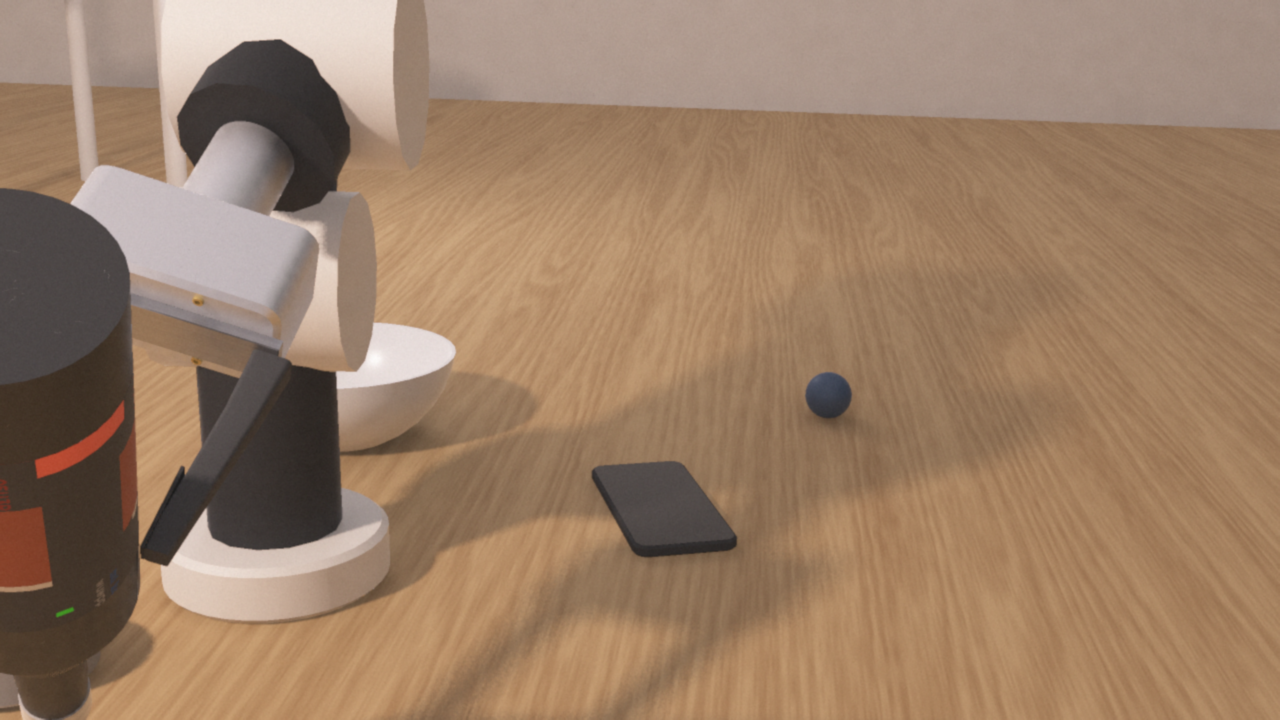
distance between the ball at pixel [828, 395] and the phone at pixel [662, 509] (centimetres): 25.4
the ball at pixel [828, 395] camera range (centimetres): 112.6
distance camera to the spot at pixel [858, 14] (centimetres): 333.1
the spot at pixel [801, 92]–the spot at pixel [926, 188] distance (centimetres): 114.8
the spot at pixel [690, 434] distance from viewpoint (centimetres): 110.1
the phone at pixel [662, 509] z distance from camera (centimetres): 93.1
straight-line distance the spot at pixel [347, 37] to the spot at pixel [858, 14] (centimetres): 285.6
